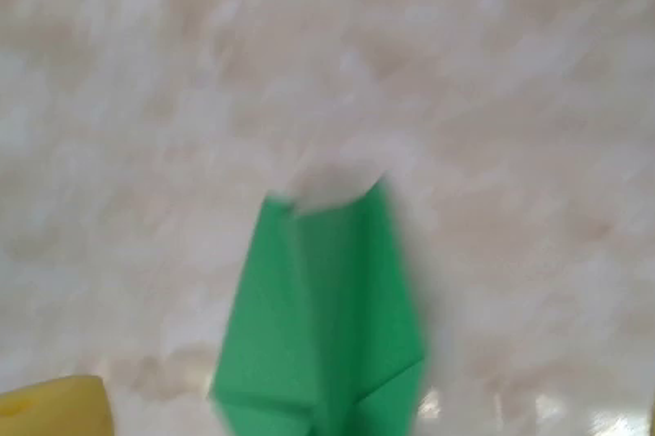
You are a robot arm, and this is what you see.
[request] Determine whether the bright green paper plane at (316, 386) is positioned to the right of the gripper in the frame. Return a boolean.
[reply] False
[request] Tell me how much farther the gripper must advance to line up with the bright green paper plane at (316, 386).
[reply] Approximately 0.161 metres
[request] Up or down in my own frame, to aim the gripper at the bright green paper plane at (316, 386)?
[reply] Down
